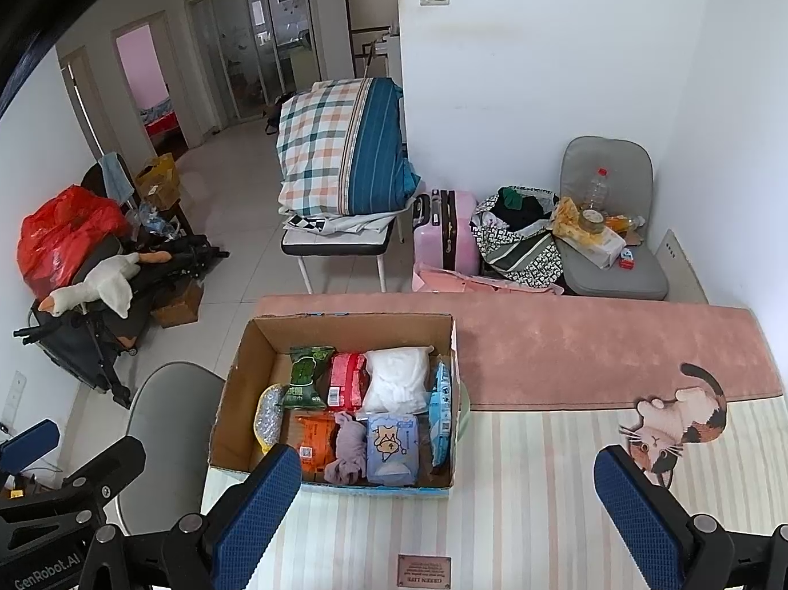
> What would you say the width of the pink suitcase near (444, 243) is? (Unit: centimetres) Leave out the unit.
18.9
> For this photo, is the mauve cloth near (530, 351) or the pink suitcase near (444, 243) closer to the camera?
mauve cloth
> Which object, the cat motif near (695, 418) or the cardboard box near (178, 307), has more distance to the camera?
cardboard box
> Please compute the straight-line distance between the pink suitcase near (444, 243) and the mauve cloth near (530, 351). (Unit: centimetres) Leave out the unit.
66.4
